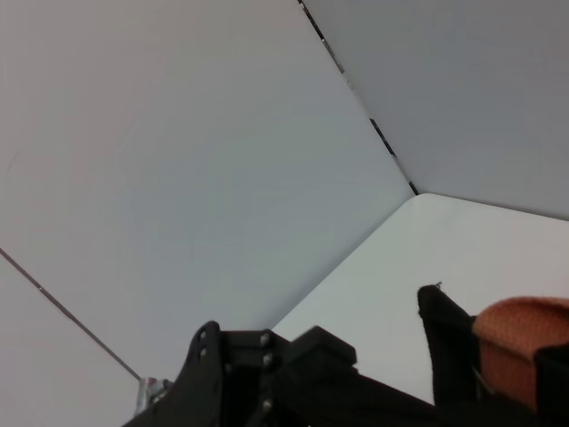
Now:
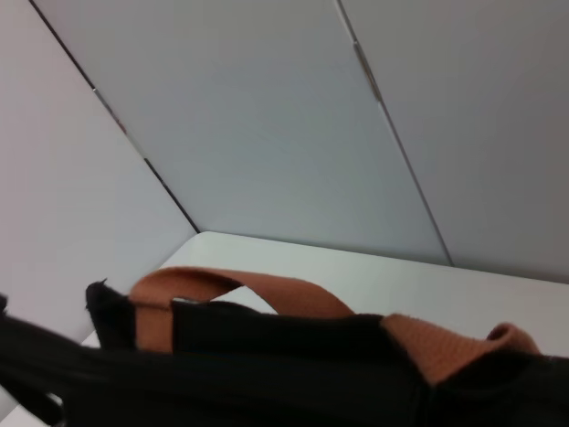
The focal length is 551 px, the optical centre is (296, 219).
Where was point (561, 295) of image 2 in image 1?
out of view
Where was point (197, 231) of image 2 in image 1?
[416, 192]
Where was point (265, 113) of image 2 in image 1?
[548, 66]
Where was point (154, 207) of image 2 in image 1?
[376, 167]
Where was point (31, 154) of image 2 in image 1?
[264, 112]
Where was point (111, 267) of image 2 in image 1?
[333, 228]
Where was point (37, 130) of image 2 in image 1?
[270, 87]
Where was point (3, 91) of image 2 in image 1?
[240, 48]
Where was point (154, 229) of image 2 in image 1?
[375, 190]
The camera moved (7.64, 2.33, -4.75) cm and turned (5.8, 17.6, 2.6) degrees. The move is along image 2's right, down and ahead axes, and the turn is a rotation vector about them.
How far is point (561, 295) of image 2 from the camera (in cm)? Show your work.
Same point in image 1: out of view, so can't triangulate
Depth by eye ~ 42.2 cm
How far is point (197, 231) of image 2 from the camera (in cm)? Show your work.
Same point in image 1: (416, 192)
Lens distortion: small
Without the rotation = (416, 192) rotated by (-5.8, -17.6, -2.6) degrees = (245, 247)
Shift in x = 245 - 197 = 48 px
Pixels from centre = 245 - 296 = -51 px
Depth = (focal length * move right - pixels from centre * move ahead) / shift = (551 * 7.64 - (-51) * (-4.75)) / 48 = (4209.64 - 242.25) / 48 = 3967.39 / 48 = 82.7 cm
